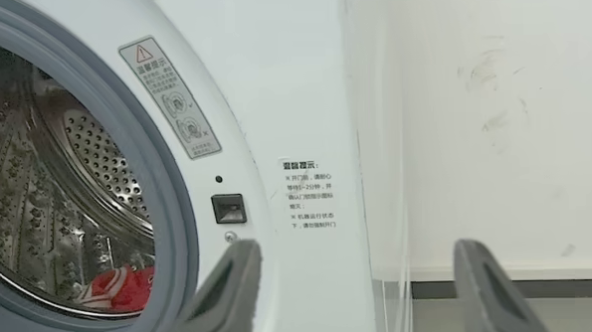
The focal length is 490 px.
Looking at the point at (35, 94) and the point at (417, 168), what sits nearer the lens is the point at (35, 94).
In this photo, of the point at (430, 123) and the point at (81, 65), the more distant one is the point at (430, 123).
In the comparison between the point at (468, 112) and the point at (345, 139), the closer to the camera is the point at (345, 139).
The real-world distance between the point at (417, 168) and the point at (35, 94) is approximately 25in.
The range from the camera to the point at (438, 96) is 35in.
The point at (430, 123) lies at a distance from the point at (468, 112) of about 3in.
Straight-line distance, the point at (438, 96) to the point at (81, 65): 26in.
